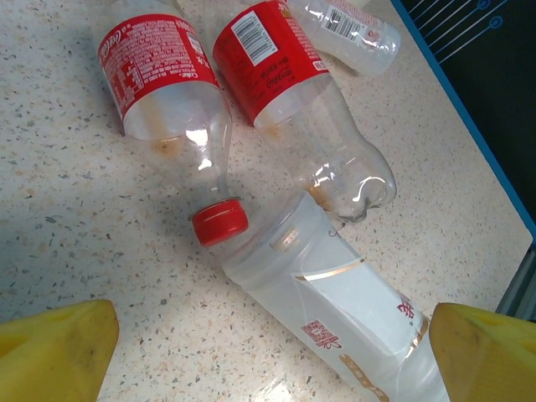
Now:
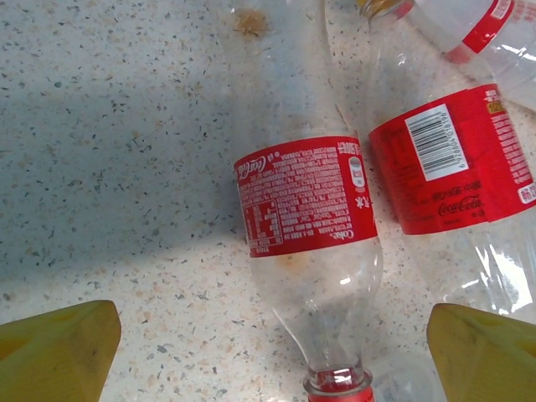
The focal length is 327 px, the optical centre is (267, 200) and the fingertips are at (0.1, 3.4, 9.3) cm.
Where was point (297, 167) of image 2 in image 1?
[146, 32]
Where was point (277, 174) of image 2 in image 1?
[131, 39]
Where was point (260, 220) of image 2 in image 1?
[124, 79]
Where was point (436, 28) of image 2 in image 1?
out of view
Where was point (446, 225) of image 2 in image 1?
[274, 93]
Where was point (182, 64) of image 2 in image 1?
out of view
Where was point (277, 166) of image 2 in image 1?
[130, 34]
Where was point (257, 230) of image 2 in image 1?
[123, 89]
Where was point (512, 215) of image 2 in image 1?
[312, 77]
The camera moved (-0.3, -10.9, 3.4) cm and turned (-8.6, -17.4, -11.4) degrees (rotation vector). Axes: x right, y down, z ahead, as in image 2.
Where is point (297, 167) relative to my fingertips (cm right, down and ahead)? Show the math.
Same point in image 1: (146, 32)
Lens distortion: small
With the camera's turn undone = (146, 32) rotated by (8.6, 17.4, 11.4) degrees = (285, -37)
Shift in y = -37 - 167 = -204 px
Pixels from centre = -37 - 200 = -237 px
Depth = (focal length · move down - pixels from centre · move ahead) / shift = (327 · (-10.9) - (-237) · 3.4) / (-204) = (-3564.3 - (-805.8)) / (-204) = -2758.5 / (-204) = 13.5 cm
Right of the camera = (x - centre x) · depth / focal length = (297 - 267) · 13.5 / 327 = 1.2 cm
Down from the camera = (y - centre y) · depth / focal length = (167 - 200) · 13.5 / 327 = -1.4 cm
Offset = (right, down, depth) - fingertips = (1.2, -1.4, 13.5) - (0.1, 3.4, 9.3) = (1.1, -4.8, 4.2) cm
Is that point where the fingertips would close? no
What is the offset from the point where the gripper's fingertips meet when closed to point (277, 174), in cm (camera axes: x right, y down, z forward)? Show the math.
Same point in image 1: (131, 39)
Lens distortion: small
With the camera's turn undone = (131, 39) rotated by (8.6, 17.4, 11.4) degrees = (269, -30)
Shift in y = -30 - 174 = -204 px
Pixels from centre = -30 - 200 = -230 px
Depth = (focal length · move down - pixels from centre · move ahead) / shift = (327 · (-10.9) - (-230) · 3.4) / (-204) = (-3564.3 - (-782)) / (-204) = -2782.3 / (-204) = 13.6 cm
Right of the camera = (x - centre x) · depth / focal length = (277 - 267) · 13.6 / 327 = 0.4 cm
Down from the camera = (y - centre y) · depth / focal length = (174 - 200) · 13.6 / 327 = -1.1 cm
Offset = (right, down, depth) - fingertips = (0.4, -1.1, 13.6) - (0.1, 3.4, 9.3) = (0.3, -4.5, 4.3) cm
Is that point where the fingertips would close? no
